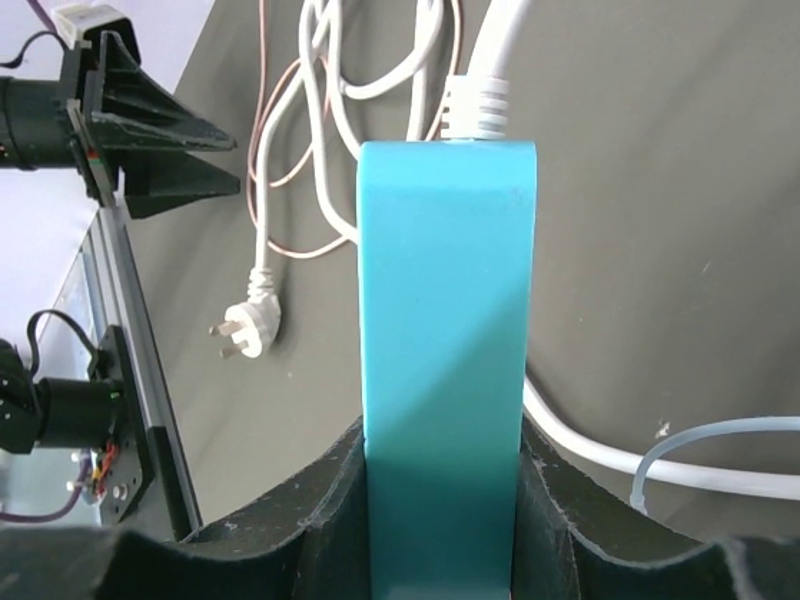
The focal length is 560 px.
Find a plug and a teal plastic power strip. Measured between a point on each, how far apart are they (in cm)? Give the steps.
Plug: pixel (249, 325), depth ≈ 34.9 cm
Teal plastic power strip: pixel (447, 208), depth ≈ 9.4 cm
Offset across the image ≈ 12.9 cm
Depth offset = 34.9 − 9.4 = 25.5 cm
Total distance = √(offset across the image² + depth offset²) = √(12.9² + 25.5²) = 28.6 cm
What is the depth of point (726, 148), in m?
0.195
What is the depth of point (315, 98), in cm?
35.7
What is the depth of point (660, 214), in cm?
20.8
